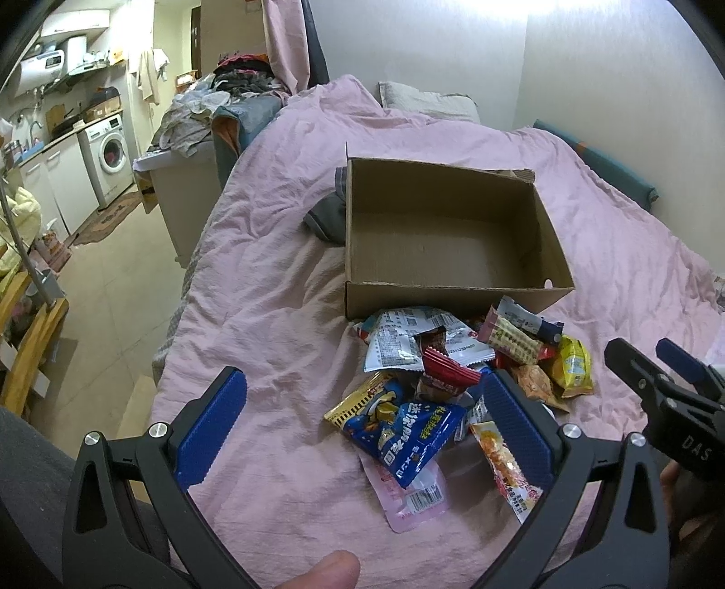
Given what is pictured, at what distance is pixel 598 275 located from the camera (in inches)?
16.12

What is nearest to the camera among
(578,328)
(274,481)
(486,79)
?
(274,481)

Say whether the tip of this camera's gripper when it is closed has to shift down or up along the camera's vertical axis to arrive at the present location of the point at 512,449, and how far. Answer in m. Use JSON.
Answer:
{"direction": "down", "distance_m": 0.019}

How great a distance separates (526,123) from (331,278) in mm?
1878

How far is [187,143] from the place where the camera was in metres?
0.609

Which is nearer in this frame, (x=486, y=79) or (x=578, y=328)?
(x=578, y=328)

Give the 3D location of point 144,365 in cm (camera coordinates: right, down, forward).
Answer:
(-79.6, 27.1, 75.2)

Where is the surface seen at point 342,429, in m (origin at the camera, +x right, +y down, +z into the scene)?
(-0.018, 0.119, 0.219)

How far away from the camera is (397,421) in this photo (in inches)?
7.97

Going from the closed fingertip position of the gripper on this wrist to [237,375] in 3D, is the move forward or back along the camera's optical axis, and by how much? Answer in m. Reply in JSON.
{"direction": "back", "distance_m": 0.033}

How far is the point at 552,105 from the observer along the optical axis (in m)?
1.117

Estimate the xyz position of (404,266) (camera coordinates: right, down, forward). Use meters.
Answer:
(0.055, -0.033, 0.378)

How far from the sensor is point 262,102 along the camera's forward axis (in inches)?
22.89

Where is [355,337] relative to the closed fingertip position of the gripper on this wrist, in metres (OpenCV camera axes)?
(-0.009, 0.016, 0.173)

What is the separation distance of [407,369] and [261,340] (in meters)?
0.158

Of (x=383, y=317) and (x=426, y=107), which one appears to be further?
(x=426, y=107)

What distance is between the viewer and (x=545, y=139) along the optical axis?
95.6 cm

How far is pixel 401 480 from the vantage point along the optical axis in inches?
6.68

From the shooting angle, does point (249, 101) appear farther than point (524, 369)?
Yes

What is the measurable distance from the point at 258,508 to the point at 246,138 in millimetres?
605

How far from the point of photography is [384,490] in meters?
0.181

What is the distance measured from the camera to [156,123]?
6.383 feet

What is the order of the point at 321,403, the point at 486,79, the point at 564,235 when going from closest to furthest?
the point at 321,403
the point at 564,235
the point at 486,79

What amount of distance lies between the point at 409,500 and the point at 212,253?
1.320ft

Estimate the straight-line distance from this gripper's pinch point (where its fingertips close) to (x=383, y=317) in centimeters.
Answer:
13.8

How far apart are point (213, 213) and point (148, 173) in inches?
21.82

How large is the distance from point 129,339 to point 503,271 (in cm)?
125.1
